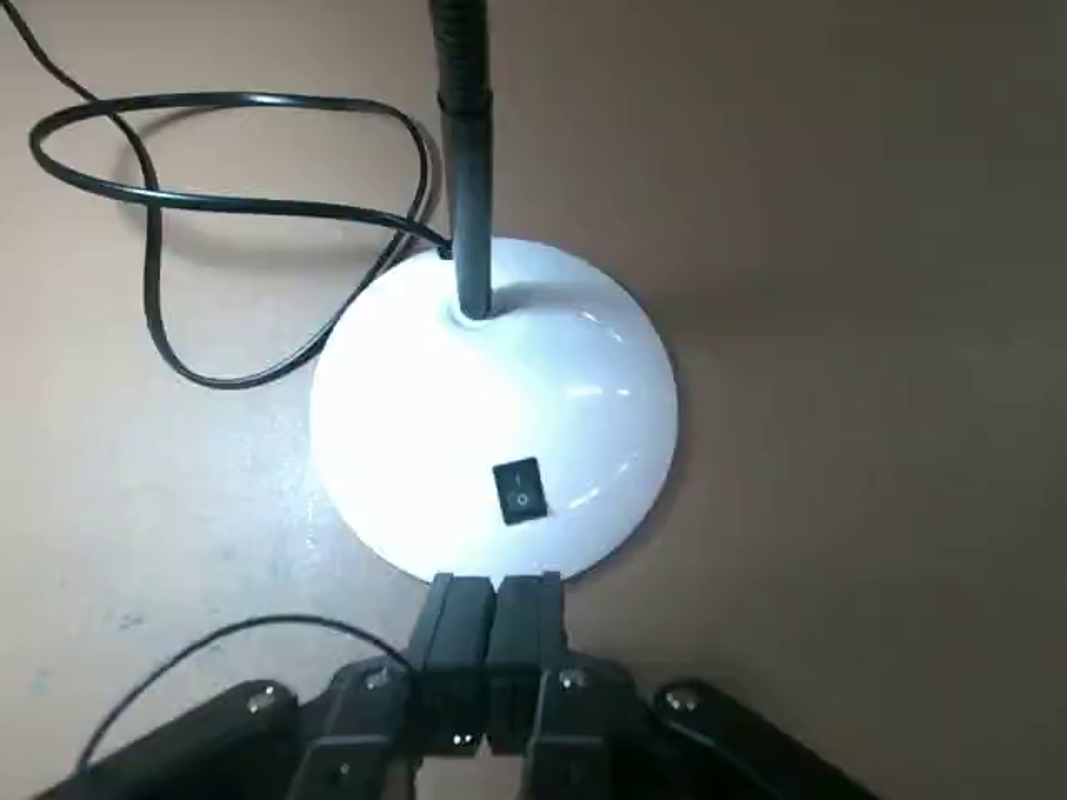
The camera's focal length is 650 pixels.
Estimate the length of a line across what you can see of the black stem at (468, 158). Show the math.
Physical span ~ 1.0 cm
Endpoints: (448, 160), (492, 156)
Span in the image = sqrt((492 - 448)**2 + (160 - 156)**2) = 44 px
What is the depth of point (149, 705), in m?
0.221
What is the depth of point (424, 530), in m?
0.233
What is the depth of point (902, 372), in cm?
26.8
